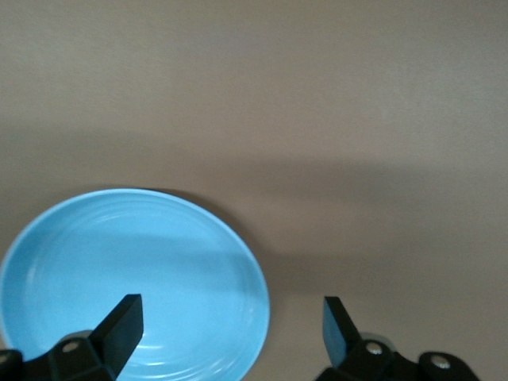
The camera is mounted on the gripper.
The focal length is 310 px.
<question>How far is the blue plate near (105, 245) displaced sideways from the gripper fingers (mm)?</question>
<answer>105 mm left</answer>
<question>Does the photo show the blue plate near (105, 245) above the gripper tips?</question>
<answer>yes</answer>
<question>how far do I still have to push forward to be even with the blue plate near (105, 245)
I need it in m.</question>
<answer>0.07 m</answer>
